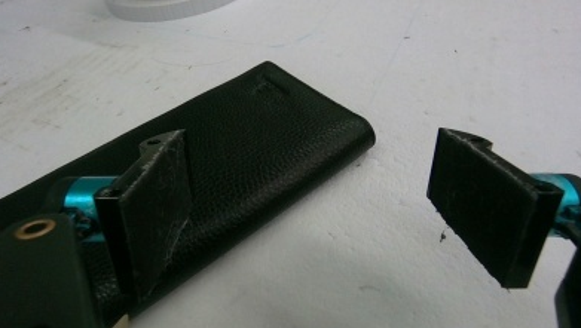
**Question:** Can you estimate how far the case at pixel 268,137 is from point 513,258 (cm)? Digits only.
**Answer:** 11.3

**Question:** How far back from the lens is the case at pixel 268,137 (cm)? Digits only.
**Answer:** 16.1

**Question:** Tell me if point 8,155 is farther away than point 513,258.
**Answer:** yes

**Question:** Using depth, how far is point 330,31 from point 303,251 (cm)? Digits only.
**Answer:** 19.5

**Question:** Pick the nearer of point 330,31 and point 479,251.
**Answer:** point 479,251

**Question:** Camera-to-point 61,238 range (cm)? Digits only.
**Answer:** 6.0

